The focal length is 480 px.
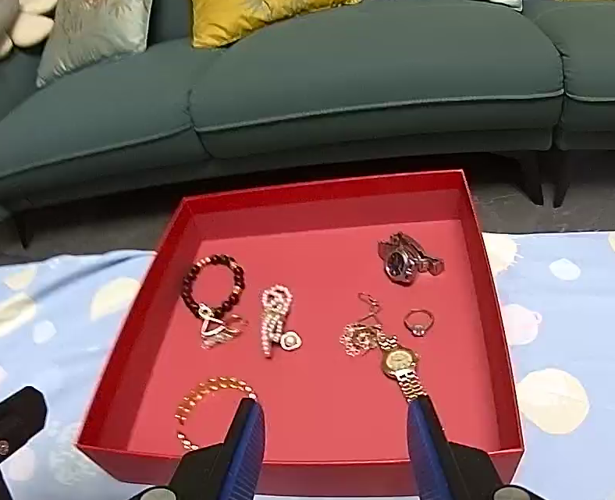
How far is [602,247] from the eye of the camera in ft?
1.08

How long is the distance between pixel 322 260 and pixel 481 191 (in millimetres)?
779

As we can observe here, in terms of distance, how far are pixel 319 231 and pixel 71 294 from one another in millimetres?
246

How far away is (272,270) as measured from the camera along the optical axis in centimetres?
39.1

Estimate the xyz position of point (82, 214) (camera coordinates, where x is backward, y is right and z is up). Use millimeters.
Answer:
(-1395, -709, 121)

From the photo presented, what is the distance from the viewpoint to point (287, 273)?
383 millimetres

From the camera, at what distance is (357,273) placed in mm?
368

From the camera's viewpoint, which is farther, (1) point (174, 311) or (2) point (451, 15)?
(2) point (451, 15)

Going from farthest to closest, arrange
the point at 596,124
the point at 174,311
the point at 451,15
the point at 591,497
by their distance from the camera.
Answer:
the point at 451,15 > the point at 596,124 > the point at 174,311 > the point at 591,497

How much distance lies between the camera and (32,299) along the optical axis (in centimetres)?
42.5

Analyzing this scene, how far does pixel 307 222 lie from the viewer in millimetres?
412

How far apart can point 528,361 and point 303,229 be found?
8.64 inches

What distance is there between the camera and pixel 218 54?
40.29 inches

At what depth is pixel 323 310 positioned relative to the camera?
1.135ft

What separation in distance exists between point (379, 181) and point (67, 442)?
31.3cm

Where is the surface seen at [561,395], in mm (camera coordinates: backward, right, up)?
(-248, 151, -86)

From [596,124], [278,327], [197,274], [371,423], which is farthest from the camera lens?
[596,124]

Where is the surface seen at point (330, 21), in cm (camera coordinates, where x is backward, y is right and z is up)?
(-97.4, 4.5, 50.5)

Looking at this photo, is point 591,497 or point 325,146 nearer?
point 591,497

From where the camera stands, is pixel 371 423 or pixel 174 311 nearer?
pixel 371 423

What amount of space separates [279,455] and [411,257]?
0.558 ft

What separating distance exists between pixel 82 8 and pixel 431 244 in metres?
1.31

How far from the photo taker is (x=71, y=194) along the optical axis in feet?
3.64
